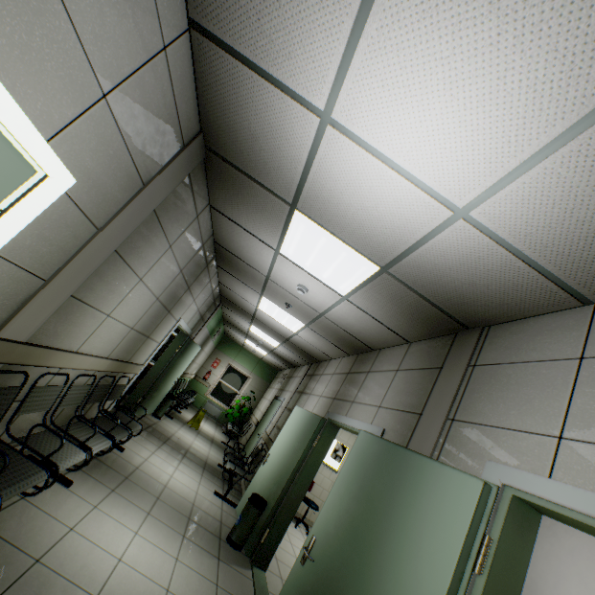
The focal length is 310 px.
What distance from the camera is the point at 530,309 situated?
7.28ft

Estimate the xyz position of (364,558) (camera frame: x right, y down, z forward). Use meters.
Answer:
(0.45, 1.75, 2.04)

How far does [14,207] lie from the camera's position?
60.9 inches

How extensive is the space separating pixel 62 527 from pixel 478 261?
3973mm

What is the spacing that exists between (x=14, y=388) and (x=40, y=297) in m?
0.88

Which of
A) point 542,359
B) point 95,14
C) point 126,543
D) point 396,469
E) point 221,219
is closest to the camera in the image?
point 95,14

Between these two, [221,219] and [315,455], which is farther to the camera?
[315,455]

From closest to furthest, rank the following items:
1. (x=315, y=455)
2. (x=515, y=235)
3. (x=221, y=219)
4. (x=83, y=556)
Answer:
(x=515, y=235) → (x=83, y=556) → (x=221, y=219) → (x=315, y=455)

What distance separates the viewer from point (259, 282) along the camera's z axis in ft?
16.6

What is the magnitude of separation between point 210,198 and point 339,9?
2505 mm

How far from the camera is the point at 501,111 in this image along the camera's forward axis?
1.35 m

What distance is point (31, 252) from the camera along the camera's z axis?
183cm

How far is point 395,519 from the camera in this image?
2.03 metres

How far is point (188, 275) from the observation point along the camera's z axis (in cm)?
461

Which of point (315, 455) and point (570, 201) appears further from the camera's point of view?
point (315, 455)

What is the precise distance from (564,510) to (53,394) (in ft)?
12.7

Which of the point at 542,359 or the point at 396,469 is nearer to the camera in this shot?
the point at 542,359

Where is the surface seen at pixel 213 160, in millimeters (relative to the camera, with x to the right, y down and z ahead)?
(-789, -1281, 2880)

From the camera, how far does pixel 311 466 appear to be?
174 inches

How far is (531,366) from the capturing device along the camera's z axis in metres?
2.03

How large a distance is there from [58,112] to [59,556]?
307 cm

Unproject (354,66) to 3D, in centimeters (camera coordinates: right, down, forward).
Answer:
(28, -114, 152)

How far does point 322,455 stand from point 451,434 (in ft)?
8.77
